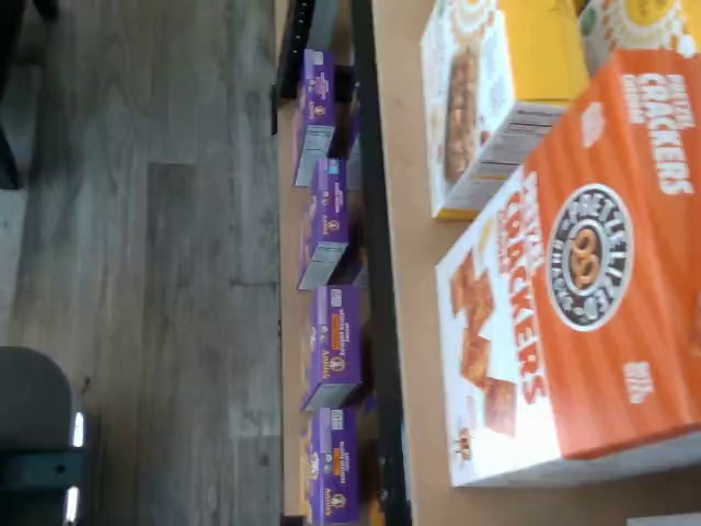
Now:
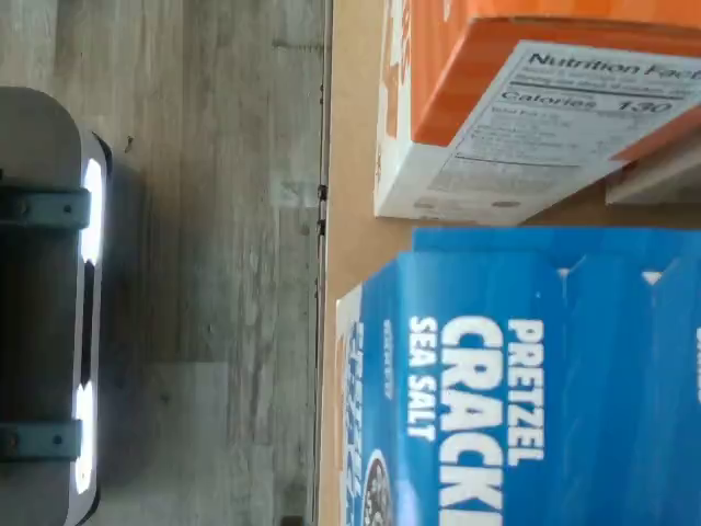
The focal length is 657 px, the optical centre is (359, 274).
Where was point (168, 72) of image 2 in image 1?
[128, 313]
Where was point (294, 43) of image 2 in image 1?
[249, 282]
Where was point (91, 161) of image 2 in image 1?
[77, 416]
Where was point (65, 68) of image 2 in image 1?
[23, 313]
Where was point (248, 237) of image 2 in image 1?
[206, 472]
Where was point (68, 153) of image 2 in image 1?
[60, 410]
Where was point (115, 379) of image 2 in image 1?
out of view
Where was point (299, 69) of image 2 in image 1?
[255, 305]
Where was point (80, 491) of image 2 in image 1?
out of view
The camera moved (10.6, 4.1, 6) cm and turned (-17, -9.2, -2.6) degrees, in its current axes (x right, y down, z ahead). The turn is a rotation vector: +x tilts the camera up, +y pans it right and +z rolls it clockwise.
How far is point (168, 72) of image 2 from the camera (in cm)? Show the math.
Match in image 1: (128, 313)
Lens distortion: small
Without the rotation = (128, 313) rotated by (17, 9.2, 2.6) degrees = (240, 109)
Parallax in x = 240 − 168 = 72 px
Pixels from centre = 240 − 359 = -119 px
Depth = (focal length × move right − pixels from centre × move ahead) ÷ parallax = (657 × 10.6 − (-119) × 6) ÷ 72 = (6964.2 − (-714)) ÷ 72 = 7678.2 ÷ 72 = 106.6 cm
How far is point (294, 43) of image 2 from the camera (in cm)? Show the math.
Match in image 1: (249, 282)
Lens distortion: small
Without the rotation = (249, 282) rotated by (17, 9.2, 2.6) degrees = (358, 80)
Parallax in x = 358 − 294 = 64 px
Pixels from centre = 358 − 359 = -1 px
Depth = (focal length × move right − pixels from centre × move ahead) ÷ parallax = (657 × 10.6 − (-1) × 6) ÷ 64 = (6964.2 − (-6)) ÷ 64 = 6970.2 ÷ 64 = 108.9 cm
